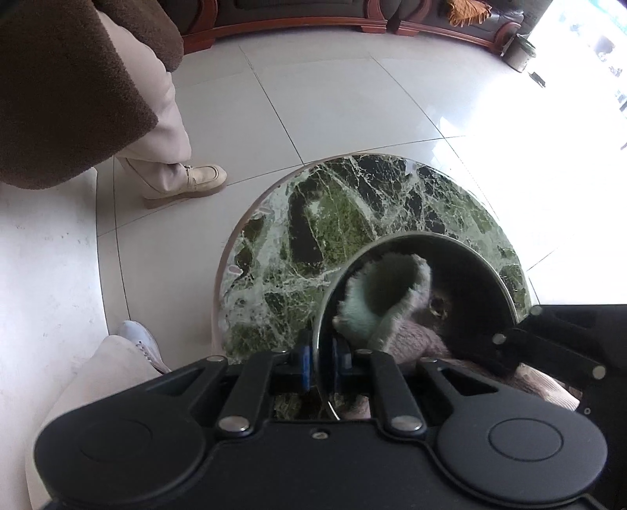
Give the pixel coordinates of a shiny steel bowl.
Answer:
(470,283)

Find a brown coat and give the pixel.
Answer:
(66, 90)

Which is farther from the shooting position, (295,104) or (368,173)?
(295,104)

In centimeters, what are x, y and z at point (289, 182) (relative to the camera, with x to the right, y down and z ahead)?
(-2.7, -7.2, 22.9)

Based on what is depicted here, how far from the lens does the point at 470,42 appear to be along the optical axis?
1.431 metres

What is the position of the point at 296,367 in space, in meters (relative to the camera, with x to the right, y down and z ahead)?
(-0.009, 0.034, 0.100)

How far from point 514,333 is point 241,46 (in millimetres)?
1462

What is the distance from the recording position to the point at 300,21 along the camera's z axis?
1.023 m

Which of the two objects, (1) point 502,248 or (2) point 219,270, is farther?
(1) point 502,248

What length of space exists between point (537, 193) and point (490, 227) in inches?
42.20

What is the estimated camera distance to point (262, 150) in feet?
2.677

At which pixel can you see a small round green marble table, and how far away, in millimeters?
(313, 235), 217 millimeters

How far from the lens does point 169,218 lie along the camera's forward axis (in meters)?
0.702

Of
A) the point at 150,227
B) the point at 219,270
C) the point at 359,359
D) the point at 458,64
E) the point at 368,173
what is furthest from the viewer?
the point at 458,64

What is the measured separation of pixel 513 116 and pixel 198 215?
1563 millimetres

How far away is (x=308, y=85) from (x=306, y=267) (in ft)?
3.362

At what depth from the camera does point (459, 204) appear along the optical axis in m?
0.252

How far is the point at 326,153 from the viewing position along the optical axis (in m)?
0.844

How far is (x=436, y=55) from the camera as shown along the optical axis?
1.235 meters

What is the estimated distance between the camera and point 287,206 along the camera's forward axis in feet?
0.728
